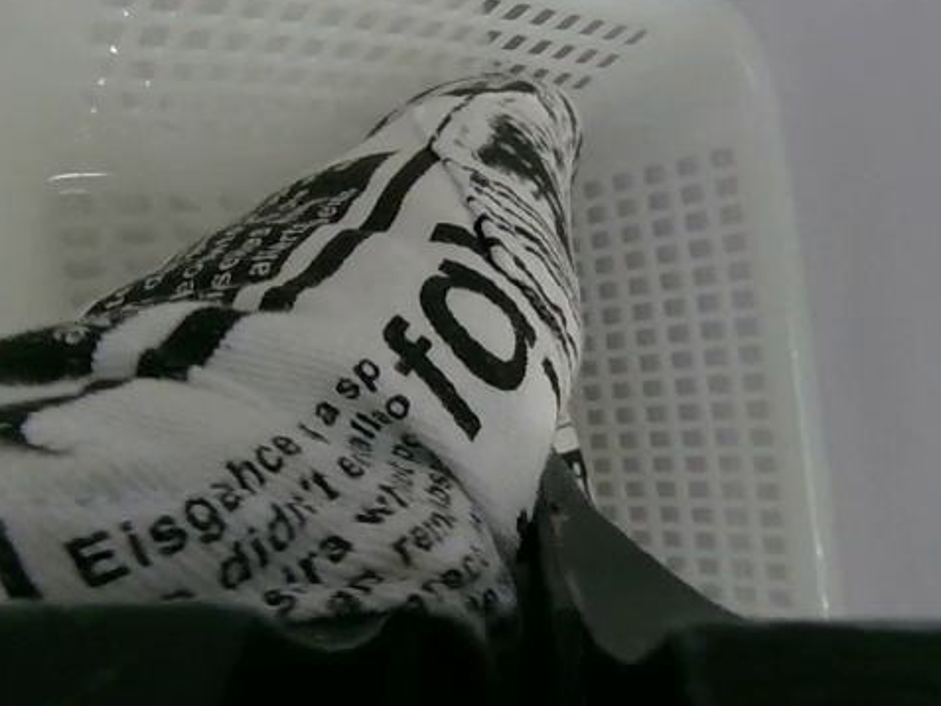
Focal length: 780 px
What is the projected distance from the fingertips to the white perforated basket seen at column 129, row 54 along the approach direction? Give it in m. No need to be exact. 0.09 m
how much do we shift the wrist sideways to center the fingers on the cloth seen at column 413, row 330
Give it in m. No need to be exact. Left: 0.01 m
How far do I shift left or right to line up with the white perforated basket seen at column 129, row 54? Give it in m. No need to be exact. Left: 0.09 m
